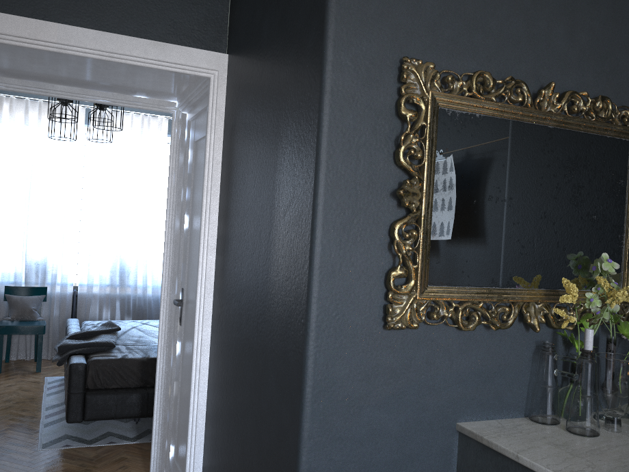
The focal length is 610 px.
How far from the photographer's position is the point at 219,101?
2.64 meters

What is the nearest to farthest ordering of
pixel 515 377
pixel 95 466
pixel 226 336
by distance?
pixel 515 377, pixel 226 336, pixel 95 466

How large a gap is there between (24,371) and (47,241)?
1381 mm

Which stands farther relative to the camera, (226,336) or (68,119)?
(68,119)

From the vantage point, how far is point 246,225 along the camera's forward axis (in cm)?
224

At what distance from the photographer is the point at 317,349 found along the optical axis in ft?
5.40

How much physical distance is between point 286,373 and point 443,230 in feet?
2.03

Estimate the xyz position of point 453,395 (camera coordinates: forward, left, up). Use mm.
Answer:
(1820, -420, -481)

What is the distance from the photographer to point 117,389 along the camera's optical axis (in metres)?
4.28

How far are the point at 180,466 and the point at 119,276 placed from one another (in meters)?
3.97

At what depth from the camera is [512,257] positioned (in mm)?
1869

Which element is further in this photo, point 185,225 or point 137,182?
point 137,182

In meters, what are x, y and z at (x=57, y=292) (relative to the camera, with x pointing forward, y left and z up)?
(6.67, 2.81, -0.62)

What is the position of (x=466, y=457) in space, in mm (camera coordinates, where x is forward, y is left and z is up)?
(1789, -451, -656)

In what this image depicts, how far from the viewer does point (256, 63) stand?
2.24m

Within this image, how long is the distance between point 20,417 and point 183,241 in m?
2.32

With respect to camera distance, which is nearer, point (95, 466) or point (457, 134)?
point (457, 134)

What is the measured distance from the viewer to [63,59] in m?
2.74

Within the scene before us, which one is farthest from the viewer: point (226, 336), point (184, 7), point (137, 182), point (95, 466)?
point (137, 182)

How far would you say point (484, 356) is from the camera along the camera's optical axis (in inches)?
73.3

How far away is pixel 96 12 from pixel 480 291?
1873 millimetres

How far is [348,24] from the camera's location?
1659 mm

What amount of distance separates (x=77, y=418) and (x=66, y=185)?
327 centimetres
